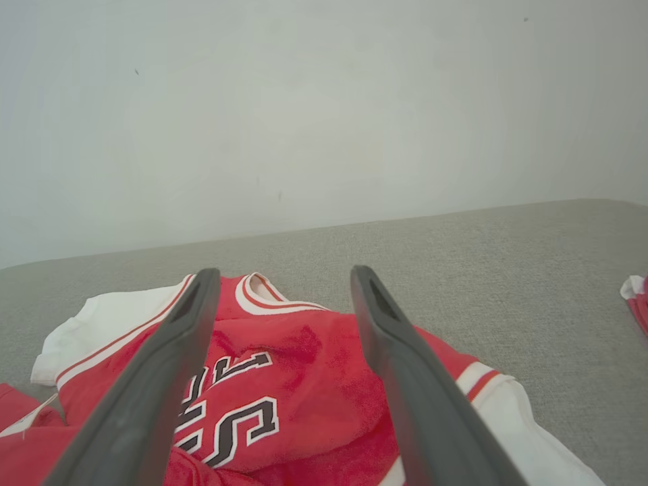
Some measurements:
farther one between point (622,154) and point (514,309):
point (622,154)
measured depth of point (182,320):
8.2 cm
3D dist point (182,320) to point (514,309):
25.3 cm
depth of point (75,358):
25.0 cm
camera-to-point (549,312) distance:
25.0 cm
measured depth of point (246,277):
30.6 cm
